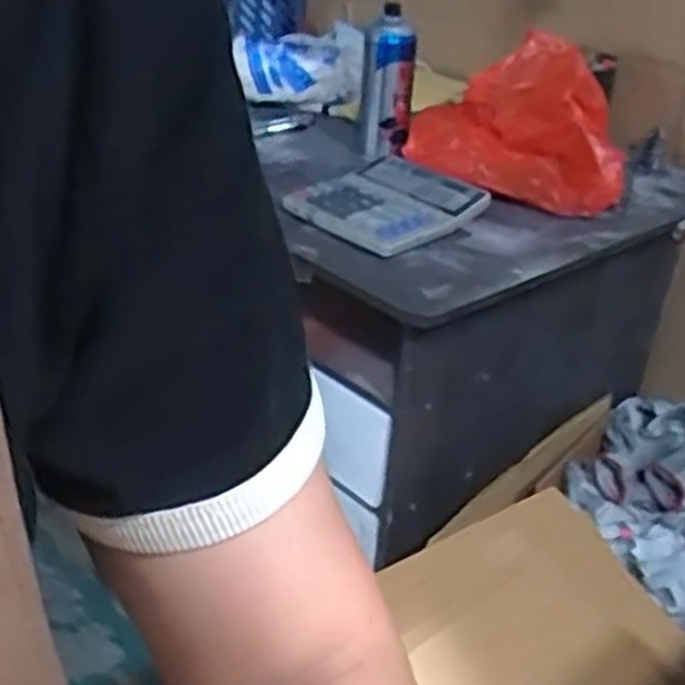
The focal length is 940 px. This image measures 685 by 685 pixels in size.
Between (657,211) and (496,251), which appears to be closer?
(496,251)

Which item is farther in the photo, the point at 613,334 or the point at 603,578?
the point at 613,334

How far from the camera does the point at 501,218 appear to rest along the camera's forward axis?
1.128 meters

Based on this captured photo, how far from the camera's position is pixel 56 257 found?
8.20 inches

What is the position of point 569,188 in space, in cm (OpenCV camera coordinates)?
(29.0, -19.6, 119.6)

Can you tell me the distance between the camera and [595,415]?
1.408 meters

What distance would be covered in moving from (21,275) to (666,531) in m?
1.139

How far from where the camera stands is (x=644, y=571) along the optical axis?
1200 millimetres

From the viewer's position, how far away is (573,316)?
1.254 metres

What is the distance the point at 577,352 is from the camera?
132.1 centimetres

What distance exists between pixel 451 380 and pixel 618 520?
0.422 m

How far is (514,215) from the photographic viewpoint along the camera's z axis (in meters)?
1.137

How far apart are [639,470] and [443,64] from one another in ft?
2.503

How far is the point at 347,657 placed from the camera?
27.3 centimetres

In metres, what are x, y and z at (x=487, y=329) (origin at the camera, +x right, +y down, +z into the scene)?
(0.162, -0.014, 1.040)

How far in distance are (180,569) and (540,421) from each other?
1.144 m

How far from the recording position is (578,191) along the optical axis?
3.886ft

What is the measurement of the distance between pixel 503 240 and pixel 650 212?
0.335m

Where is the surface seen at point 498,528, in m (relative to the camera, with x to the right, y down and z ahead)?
(0.194, 0.231, 1.155)

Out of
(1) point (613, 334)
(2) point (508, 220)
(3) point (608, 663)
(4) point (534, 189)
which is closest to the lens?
(3) point (608, 663)

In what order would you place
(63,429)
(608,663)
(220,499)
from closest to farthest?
(63,429) < (220,499) < (608,663)

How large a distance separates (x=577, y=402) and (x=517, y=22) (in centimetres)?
64.2

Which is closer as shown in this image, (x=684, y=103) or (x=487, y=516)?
(x=487, y=516)
